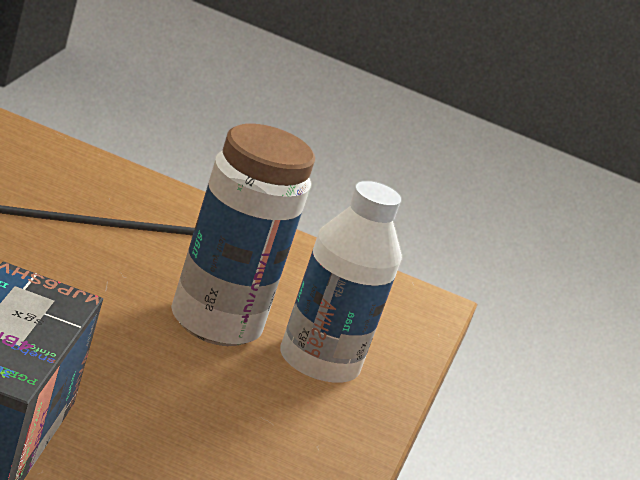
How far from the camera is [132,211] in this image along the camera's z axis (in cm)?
122.0

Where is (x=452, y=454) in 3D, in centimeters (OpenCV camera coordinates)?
(18.3, 29.6, 231.5)

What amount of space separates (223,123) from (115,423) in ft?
6.95

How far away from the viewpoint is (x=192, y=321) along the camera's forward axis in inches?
42.62

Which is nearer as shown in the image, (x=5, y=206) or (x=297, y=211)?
(x=297, y=211)

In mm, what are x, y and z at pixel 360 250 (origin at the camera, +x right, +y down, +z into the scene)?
(25, 7, 1054)

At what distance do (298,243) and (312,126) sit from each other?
6.376ft

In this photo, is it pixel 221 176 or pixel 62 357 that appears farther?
pixel 221 176

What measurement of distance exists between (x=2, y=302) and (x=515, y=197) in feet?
7.64

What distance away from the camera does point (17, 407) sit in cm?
84.2

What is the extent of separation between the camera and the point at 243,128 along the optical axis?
1.06 m

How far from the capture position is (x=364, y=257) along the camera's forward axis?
1.05 metres

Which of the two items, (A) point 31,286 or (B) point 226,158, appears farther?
(B) point 226,158

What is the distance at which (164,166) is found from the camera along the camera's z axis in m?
2.84

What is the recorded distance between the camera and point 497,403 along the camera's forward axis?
247.4 cm

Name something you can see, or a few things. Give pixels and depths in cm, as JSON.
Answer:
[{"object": "bottle", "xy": [345, 287], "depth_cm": 106.1}]

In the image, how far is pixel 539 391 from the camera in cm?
254.4

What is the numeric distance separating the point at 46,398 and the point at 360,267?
0.25 metres
